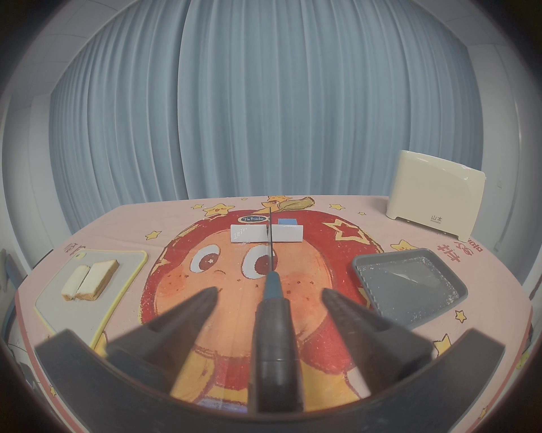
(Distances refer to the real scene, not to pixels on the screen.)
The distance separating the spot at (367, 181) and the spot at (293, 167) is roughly 489 mm.
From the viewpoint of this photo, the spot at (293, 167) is 814 mm away.
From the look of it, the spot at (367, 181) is 819 mm from the camera.
